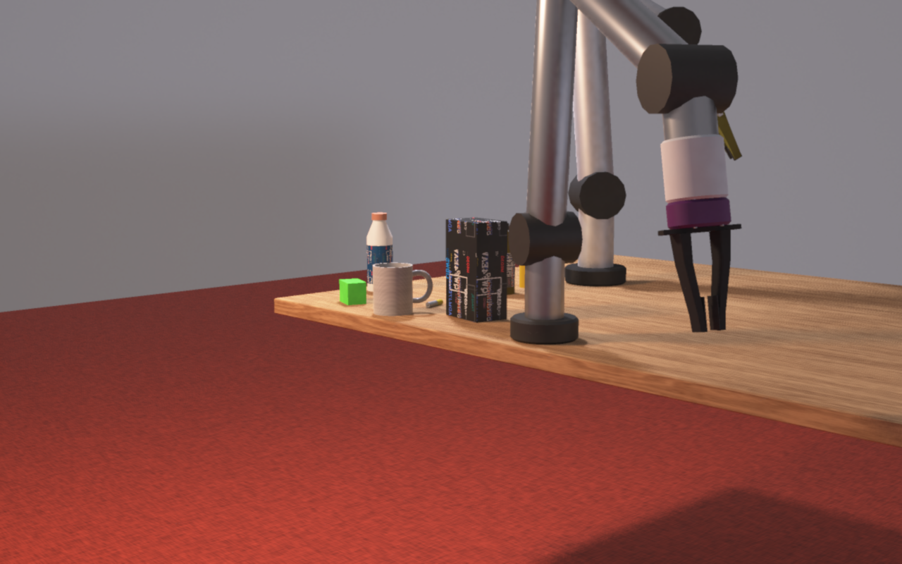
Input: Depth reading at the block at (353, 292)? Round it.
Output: Approximately 2.1 meters.
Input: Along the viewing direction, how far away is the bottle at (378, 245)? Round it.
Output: It's 2.2 meters away.
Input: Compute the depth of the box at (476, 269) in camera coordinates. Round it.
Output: Depth: 1.9 meters.
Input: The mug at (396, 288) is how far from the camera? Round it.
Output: That's 2.0 meters.
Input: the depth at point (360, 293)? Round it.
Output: Around 2.1 meters.
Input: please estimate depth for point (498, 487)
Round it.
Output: Around 3.2 meters.
